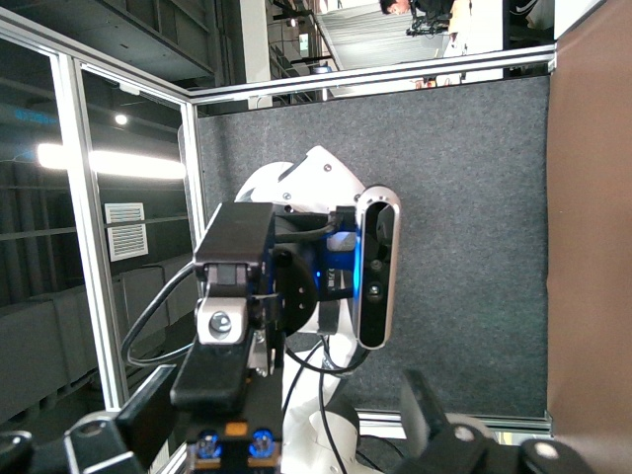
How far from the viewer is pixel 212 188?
148.8cm

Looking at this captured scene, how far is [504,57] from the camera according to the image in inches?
44.74

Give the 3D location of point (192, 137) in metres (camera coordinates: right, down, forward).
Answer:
(-0.445, -0.356, 1.340)

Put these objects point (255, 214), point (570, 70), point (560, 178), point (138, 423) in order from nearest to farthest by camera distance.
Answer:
point (138, 423) → point (255, 214) → point (570, 70) → point (560, 178)

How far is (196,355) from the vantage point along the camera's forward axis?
0.119 metres

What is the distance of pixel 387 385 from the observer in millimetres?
1410

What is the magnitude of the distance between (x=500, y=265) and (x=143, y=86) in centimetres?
123.5

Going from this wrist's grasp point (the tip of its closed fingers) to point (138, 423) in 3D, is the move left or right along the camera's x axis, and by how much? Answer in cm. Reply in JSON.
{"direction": "left", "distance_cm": 4.4}

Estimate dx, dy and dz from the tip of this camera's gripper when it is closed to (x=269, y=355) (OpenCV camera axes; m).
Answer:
(-0.012, -0.007, 0.010)

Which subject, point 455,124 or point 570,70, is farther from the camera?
point 455,124

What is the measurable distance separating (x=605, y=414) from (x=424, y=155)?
0.857m

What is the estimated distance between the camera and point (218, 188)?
148.2 centimetres

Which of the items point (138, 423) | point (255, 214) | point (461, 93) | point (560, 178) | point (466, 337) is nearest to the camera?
point (138, 423)

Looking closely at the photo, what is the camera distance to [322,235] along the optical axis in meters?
0.210

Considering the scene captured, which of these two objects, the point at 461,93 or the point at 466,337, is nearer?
the point at 461,93

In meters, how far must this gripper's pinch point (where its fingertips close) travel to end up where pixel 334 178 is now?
0.137

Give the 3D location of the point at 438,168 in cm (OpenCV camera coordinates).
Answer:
(40.1, -23.6, 127.5)

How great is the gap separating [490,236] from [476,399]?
58.1cm

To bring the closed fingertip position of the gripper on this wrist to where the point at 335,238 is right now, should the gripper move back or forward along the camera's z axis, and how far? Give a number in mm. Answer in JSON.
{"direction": "forward", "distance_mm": 94}

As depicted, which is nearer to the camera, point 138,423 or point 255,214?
point 138,423

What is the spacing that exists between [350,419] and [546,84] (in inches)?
44.64

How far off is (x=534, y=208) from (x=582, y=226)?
0.248 m

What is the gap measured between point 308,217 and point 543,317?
1273 millimetres

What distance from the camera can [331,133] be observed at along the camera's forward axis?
1348 millimetres

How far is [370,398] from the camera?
4.695ft

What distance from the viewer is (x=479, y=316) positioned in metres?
1.299

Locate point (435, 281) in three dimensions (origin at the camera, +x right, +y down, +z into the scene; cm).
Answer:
(40.6, 14.9, 132.1)
